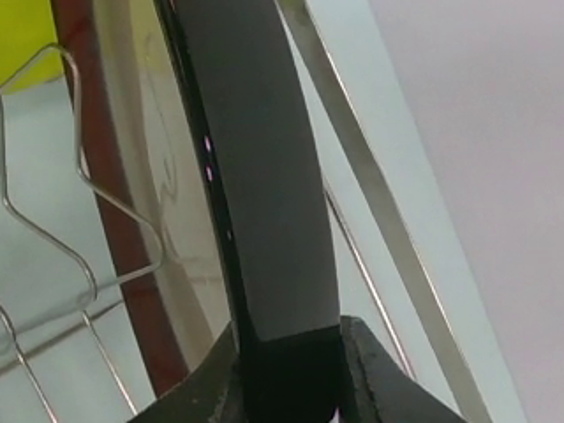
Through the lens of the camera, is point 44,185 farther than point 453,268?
No

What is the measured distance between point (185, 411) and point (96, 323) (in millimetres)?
219

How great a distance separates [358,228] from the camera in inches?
15.84

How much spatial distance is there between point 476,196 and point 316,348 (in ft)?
1.019

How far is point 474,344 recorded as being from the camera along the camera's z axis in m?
0.418

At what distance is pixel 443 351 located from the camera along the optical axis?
407 millimetres

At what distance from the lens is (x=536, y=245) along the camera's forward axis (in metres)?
0.383

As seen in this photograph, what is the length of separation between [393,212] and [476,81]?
89 mm

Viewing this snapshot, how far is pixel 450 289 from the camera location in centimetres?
41.8

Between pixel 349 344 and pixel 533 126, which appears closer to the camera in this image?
pixel 349 344

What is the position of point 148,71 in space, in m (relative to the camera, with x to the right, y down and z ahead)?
(-0.040, -0.042, 0.213)

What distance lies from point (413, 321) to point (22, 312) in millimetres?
219

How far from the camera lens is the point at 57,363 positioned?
0.942 feet

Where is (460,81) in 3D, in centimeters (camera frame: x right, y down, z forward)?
(10.1, -7.3, 39.0)

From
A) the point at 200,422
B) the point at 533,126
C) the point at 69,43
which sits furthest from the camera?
the point at 533,126

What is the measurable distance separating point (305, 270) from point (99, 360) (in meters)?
0.208

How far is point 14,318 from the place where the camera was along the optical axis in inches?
11.08

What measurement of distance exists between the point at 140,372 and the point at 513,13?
0.256m

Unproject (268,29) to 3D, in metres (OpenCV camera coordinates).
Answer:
(-0.002, -0.030, 0.116)

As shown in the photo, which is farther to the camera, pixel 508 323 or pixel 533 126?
pixel 508 323

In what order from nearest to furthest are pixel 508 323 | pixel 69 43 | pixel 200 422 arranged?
pixel 200 422 → pixel 69 43 → pixel 508 323

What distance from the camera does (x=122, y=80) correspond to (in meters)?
0.221

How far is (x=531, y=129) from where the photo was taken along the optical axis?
14.38 inches
